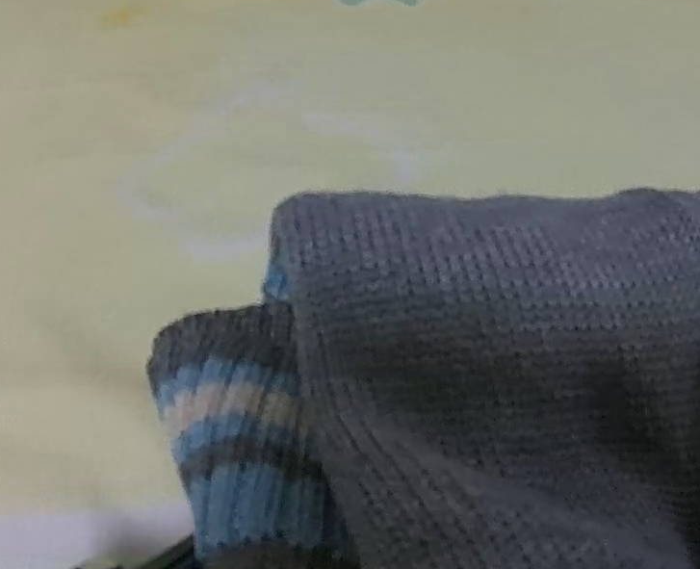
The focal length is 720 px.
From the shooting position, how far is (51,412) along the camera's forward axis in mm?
179

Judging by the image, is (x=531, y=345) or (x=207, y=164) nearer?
(x=531, y=345)

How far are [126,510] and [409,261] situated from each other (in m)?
0.09

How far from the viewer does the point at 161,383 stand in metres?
0.15

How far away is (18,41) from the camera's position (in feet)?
0.98

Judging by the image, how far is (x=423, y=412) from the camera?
0.12m

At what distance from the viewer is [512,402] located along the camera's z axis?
0.12 metres

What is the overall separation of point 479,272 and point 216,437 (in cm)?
5.8

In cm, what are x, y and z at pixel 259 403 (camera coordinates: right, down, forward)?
(-1.7, 2.2, 13.3)

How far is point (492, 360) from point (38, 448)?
0.395 ft

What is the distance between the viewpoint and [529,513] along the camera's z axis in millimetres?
108

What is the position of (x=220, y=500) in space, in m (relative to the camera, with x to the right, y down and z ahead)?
(-0.024, 0.037, 0.121)

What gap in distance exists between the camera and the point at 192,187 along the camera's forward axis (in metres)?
0.23

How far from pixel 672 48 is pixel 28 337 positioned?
300 mm

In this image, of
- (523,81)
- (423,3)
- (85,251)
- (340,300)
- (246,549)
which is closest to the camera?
(246,549)

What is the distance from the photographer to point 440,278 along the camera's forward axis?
133 millimetres

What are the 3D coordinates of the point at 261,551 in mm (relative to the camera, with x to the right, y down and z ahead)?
(-16, 43, 113)

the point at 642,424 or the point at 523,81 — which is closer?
the point at 642,424

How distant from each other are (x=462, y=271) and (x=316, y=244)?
0.03 metres

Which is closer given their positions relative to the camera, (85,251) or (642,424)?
(642,424)

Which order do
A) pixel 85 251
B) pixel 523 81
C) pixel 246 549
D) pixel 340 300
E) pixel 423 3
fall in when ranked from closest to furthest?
pixel 246 549, pixel 340 300, pixel 85 251, pixel 523 81, pixel 423 3

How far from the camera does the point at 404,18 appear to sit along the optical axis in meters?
0.31
